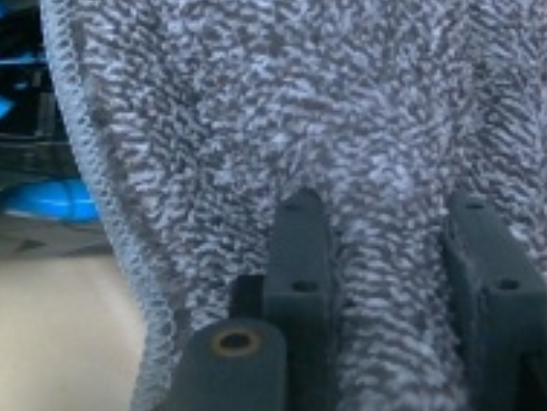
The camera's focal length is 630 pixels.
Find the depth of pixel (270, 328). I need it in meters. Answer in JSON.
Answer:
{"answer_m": 0.067}
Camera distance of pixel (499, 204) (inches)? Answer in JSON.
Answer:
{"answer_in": 3.7}
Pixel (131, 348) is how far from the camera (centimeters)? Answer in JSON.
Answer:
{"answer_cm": 14.4}
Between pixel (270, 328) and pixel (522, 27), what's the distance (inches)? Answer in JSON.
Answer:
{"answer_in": 2.9}
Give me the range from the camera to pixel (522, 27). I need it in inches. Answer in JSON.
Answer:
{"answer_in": 4.2}
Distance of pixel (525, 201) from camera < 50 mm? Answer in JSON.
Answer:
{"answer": false}
